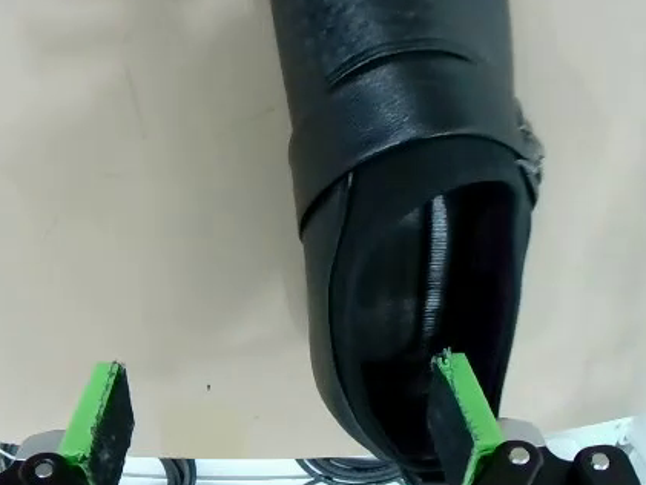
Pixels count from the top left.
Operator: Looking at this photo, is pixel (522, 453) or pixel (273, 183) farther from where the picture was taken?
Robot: pixel (273, 183)
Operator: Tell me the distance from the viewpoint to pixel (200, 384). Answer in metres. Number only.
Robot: 0.254
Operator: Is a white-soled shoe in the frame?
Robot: no
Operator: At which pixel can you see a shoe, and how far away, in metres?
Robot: (393, 74), 0.131 metres
